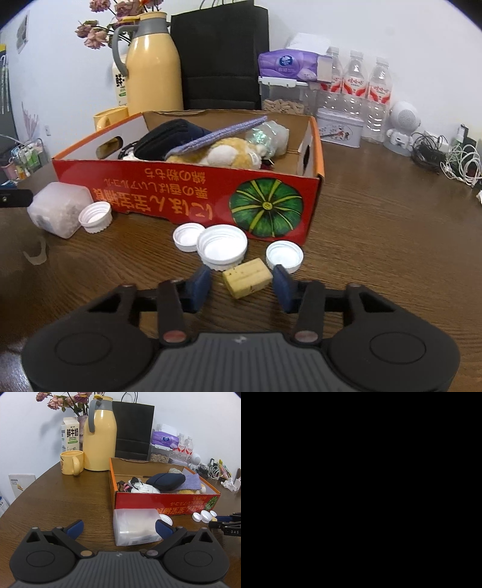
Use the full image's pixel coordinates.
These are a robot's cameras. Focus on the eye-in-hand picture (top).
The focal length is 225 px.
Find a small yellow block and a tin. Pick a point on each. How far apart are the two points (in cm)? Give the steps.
Small yellow block: pixel (247, 277), depth ≈ 15.5 cm
Tin: pixel (340, 131), depth ≈ 41.5 cm
Offset in the image plane ≈ 30.4 cm
Depth offset = 41.5 − 15.5 = 26.0 cm
Straight-line distance = √(offset in the image plane² + depth offset²) = √(30.4² + 26.0²) = 40.0 cm
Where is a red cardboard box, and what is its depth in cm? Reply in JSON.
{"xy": [187, 193], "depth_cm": 18.7}
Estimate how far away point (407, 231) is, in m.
0.212
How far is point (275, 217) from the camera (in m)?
0.178
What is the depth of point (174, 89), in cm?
43.8
